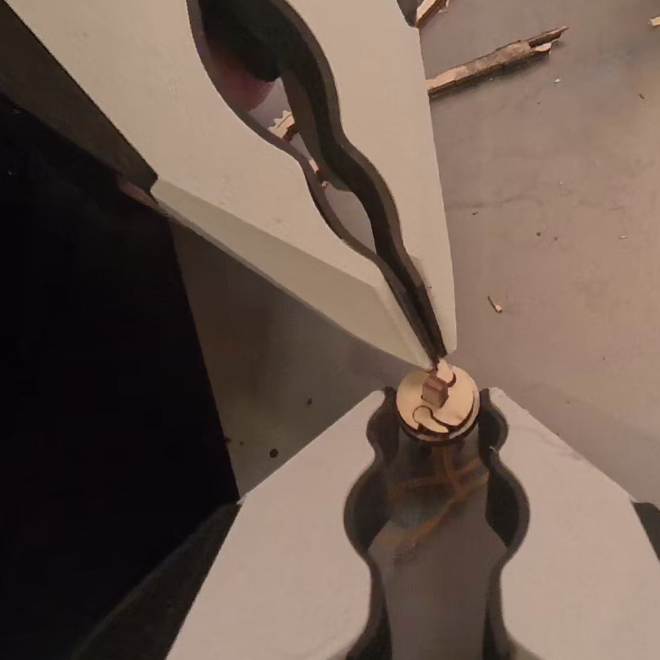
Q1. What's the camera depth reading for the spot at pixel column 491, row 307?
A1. About 17.1 centimetres

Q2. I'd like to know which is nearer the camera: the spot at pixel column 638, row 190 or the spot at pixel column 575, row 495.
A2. The spot at pixel column 575, row 495

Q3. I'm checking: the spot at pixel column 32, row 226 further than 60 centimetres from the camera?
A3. No

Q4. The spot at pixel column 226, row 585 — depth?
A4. About 7.7 centimetres

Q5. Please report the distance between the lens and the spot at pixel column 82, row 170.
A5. About 26.2 centimetres

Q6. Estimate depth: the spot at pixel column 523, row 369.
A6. About 15.8 centimetres

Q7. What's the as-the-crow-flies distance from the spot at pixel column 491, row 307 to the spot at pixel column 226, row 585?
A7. About 12.2 centimetres

